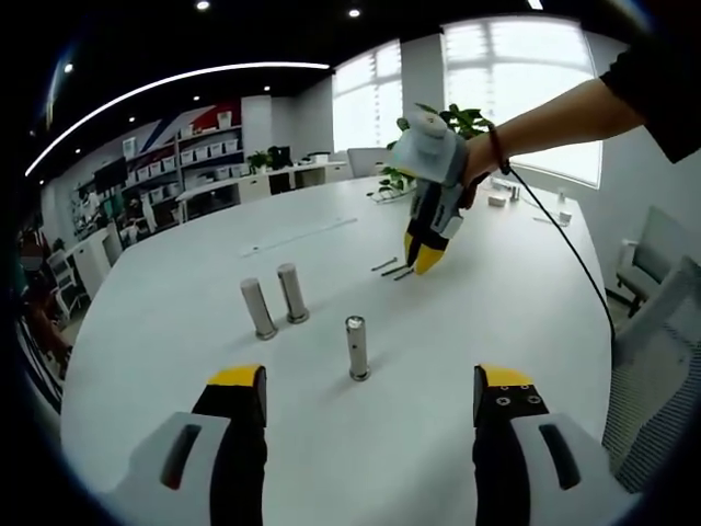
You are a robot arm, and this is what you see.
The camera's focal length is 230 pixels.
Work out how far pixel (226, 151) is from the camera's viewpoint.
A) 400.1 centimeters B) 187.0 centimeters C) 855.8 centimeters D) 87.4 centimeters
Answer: A
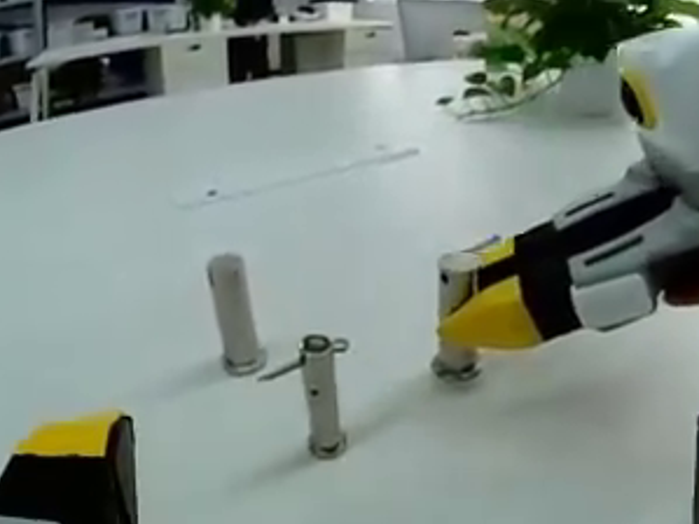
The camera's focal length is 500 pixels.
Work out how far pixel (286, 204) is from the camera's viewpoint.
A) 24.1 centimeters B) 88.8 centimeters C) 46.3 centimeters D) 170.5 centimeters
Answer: C
